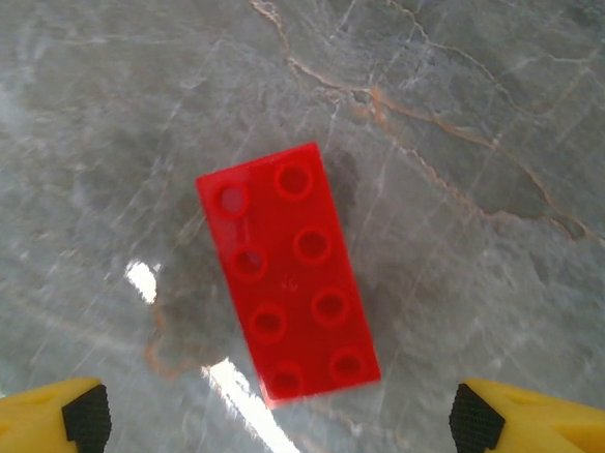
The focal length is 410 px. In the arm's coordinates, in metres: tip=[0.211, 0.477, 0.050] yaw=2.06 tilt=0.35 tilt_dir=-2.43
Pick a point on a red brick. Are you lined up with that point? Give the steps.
Red brick: at (290, 284)
Going straight down, the gripper lands at: (282, 375)
Offset right in the image ≈ 0.002 m
Offset up in the image ≈ 0.024 m
Image right, in the arm's axes = (cos(yaw), sin(yaw)) = (cos(2.06), sin(2.06)) = (-0.470, 0.883)
Image up, in the arm's axes = (-sin(yaw), cos(yaw)) = (-0.883, -0.470)
Move = offset right × image right + offset up × image up = 0.002 × (-0.470, 0.883) + 0.024 × (-0.883, -0.470) = (-0.022, -0.010) m
New position = tip + move = (0.211, 0.477) + (-0.022, -0.010) = (0.189, 0.467) m
Distance to move = √((-0.022)² + (-0.010)²) = 0.024 m
Lined up (within 0.02 m)? 0.024 ≥ 0.02, so no
